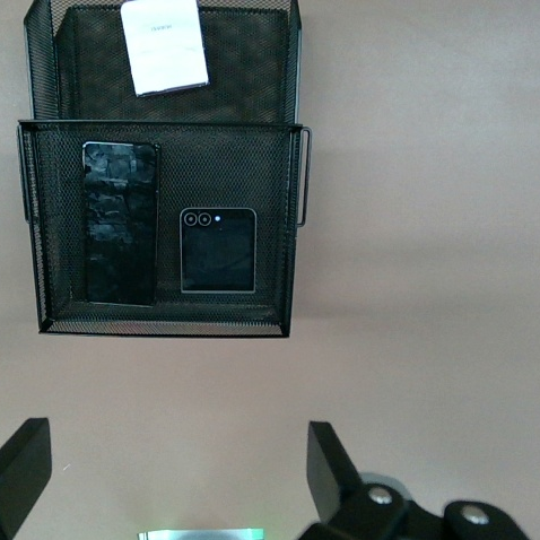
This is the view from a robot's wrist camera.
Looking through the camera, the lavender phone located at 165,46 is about 42.5 cm away.
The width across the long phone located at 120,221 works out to 6.7 cm.
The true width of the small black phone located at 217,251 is 7.1 cm.
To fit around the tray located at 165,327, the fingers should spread 25.2 cm.
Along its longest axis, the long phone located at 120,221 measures 15.2 cm.
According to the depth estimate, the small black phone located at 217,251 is 42.1 cm from the camera.
